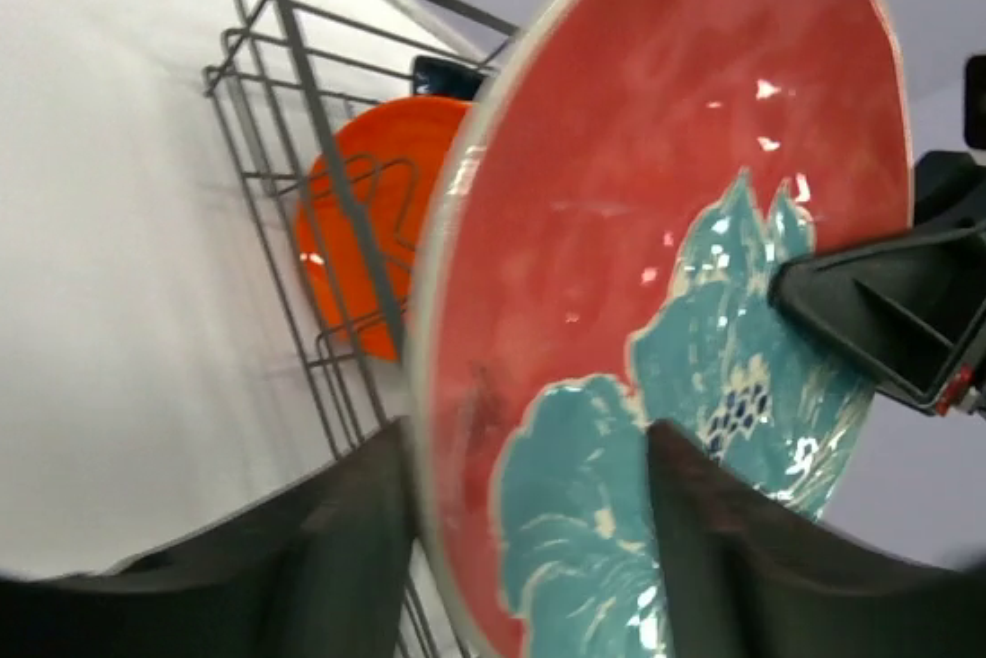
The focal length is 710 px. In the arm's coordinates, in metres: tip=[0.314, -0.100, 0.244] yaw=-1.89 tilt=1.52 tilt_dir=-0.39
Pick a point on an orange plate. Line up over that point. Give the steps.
Orange plate: at (404, 135)
Going straight down, the gripper lands at: (519, 430)
Gap right in the image ≈ 0.052 m, ignoring height (the point only appears left of the landing spot because of the viewpoint)
Gap up in the image ≈ 0.248 m
Image right, in the arm's axes = (cos(yaw), sin(yaw)) = (cos(-1.89), sin(-1.89)) = (-0.314, -0.949)
Image up, in the arm's axes = (-sin(yaw), cos(yaw)) = (0.949, -0.314)
Move = gap right × image right + gap up × image up = 0.052 × (-0.314, -0.949) + 0.248 × (0.949, -0.314) = (0.219, -0.127) m
Goal = tip + move = (0.314, -0.100) + (0.219, -0.127) = (0.533, -0.227) m
Distance to move = √(0.219² + (-0.127)²) = 0.253 m
Lined up before the move (within 0.02 m)? 0.253 ≥ 0.02, so no
